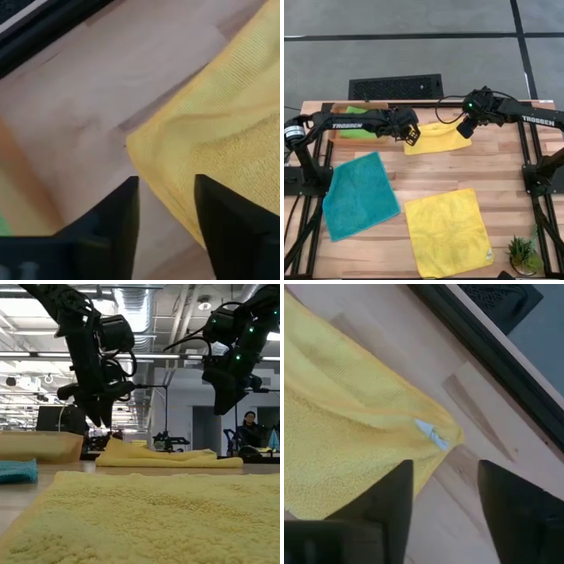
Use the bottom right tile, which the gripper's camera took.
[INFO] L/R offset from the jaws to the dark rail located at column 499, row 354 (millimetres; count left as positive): -64
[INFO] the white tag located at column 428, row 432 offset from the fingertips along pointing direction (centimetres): 11.1
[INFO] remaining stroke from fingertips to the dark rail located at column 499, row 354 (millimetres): 159
